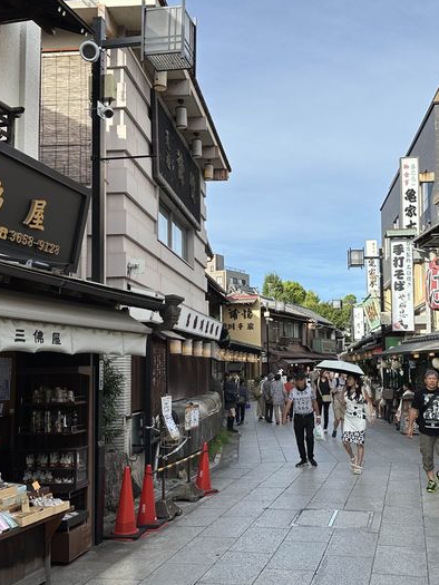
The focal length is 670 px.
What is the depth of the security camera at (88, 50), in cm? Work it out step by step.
Opposite edges: (90, 39), (90, 63)
Physical size ≈ 30.1 cm
Size in pixels = 63 - 39 = 24 px
Distance = focal length × physical size / size in pixels = 670 × 30.1 / 24 = 840.3 cm
